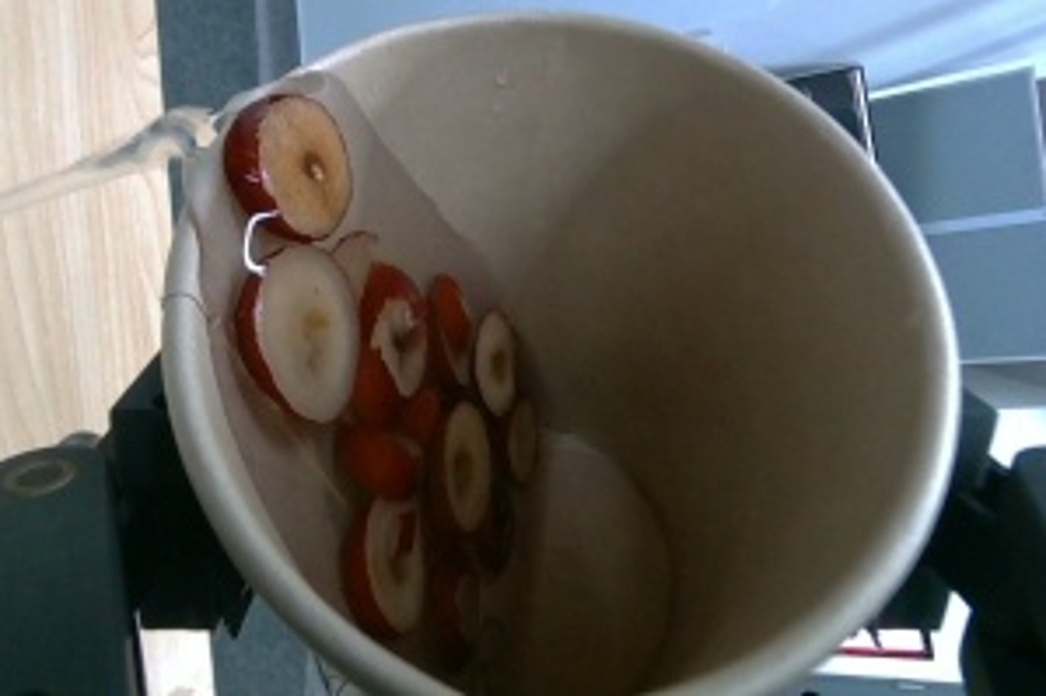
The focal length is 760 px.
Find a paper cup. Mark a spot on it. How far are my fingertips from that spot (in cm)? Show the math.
Where the fingertips would meet: at (509, 320), depth ≈ 11.2 cm
Paper cup: at (585, 365), depth ≈ 13.7 cm
Forward = object depth − fingertip depth = 13.7 − 11.2 = 2.5 cm
Right of the fingertips ≈ 1.6 cm
Down from the fingertips ≈ 1.0 cm
Straight-line distance = √(forward² + right² + down²) = √(2.5² + 1.6² + 1.0²) = 3.1 cm
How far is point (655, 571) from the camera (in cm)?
12.4
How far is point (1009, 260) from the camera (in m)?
1.670
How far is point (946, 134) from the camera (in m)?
1.715
